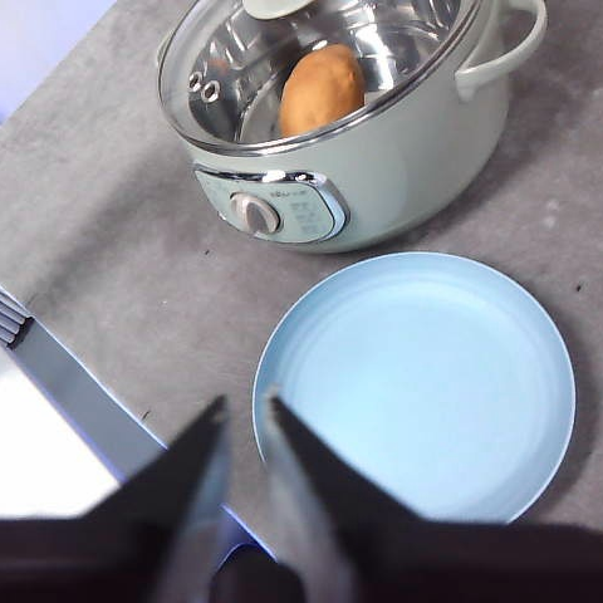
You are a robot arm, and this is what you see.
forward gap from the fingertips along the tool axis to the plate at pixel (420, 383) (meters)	0.216
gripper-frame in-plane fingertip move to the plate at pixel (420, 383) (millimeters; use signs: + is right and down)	[+115, +116]
